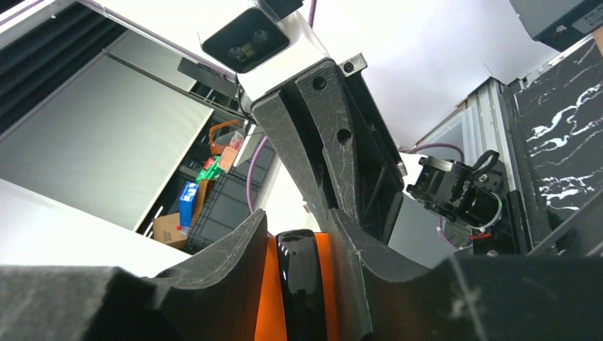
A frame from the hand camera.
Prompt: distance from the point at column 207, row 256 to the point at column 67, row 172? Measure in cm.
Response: 292 centimetres.

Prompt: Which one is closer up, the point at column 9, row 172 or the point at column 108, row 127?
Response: The point at column 9, row 172.

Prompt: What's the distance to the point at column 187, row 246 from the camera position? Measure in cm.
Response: 222 centimetres.

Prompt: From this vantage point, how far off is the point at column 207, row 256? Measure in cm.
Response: 9 centimetres.

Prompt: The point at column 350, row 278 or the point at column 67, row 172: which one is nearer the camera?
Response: The point at column 350, row 278.

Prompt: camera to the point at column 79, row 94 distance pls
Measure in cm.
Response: 267 centimetres.

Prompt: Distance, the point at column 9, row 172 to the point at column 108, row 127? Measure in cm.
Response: 73 centimetres.

